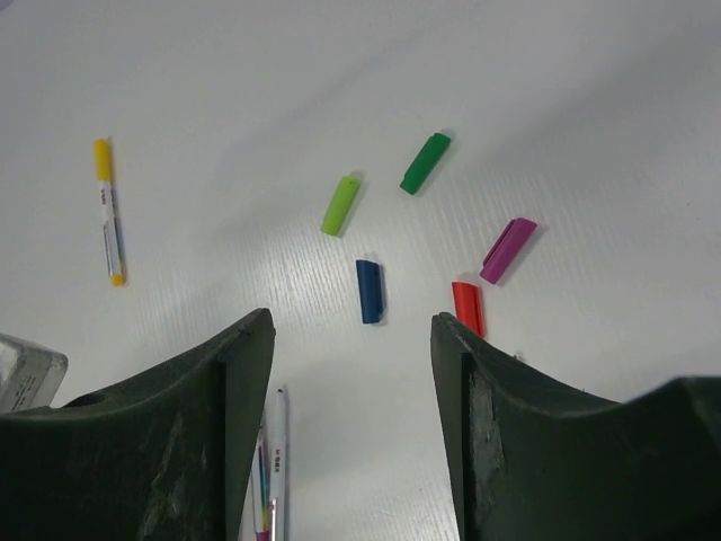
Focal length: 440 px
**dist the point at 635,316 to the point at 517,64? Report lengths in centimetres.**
16.2 centimetres.

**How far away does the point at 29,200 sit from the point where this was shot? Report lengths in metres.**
0.457 metres.

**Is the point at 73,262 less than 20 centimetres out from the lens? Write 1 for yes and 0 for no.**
0

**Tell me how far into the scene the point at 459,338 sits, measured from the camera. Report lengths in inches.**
4.6 inches.

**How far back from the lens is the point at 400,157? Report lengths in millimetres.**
293 millimetres.

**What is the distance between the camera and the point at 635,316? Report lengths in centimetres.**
22.9 centimetres.

